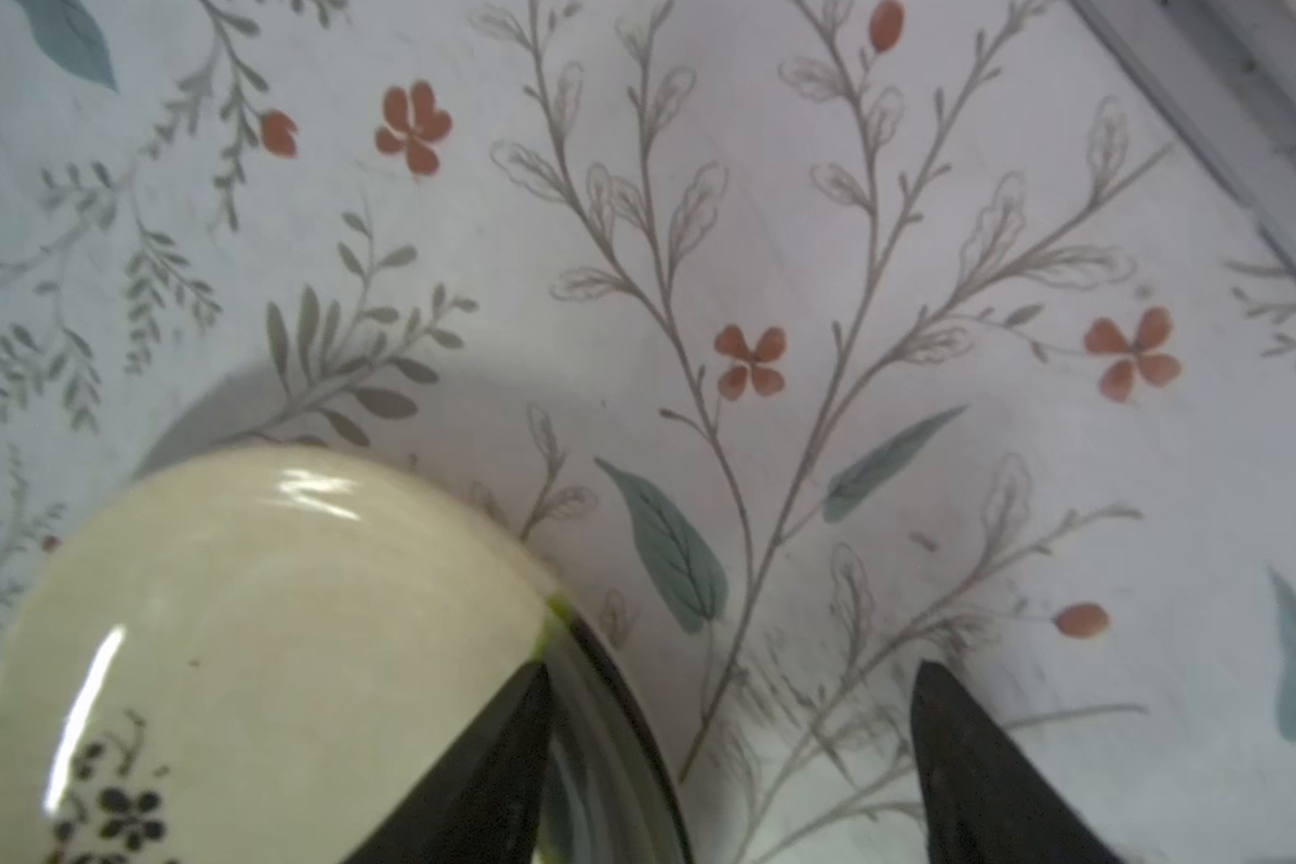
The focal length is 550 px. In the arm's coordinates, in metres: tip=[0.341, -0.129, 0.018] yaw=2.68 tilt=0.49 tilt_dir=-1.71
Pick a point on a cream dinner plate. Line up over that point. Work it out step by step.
Cream dinner plate: at (283, 618)
Going straight down, the gripper lands at: (741, 675)
Gap right in the picture ~ -0.092 m
Gap up in the picture ~ 0.006 m
Picture right, in the arm's axes = (cos(yaw), sin(yaw)) = (cos(2.68), sin(2.68)) = (-0.895, 0.445)
Picture up, in the arm's axes = (-sin(yaw), cos(yaw)) = (-0.445, -0.895)
Move = gap right * picture right + gap up * picture up = -0.092 * (-0.895, 0.445) + 0.006 * (-0.445, -0.895) = (0.080, -0.046) m
New position = tip + move = (0.341, -0.129) + (0.080, -0.046) = (0.421, -0.175) m
Distance to move = sqrt(0.080**2 + (-0.046)**2) = 0.092 m
Already lined up (within 0.02 m)? 0.092 >= 0.02, so no
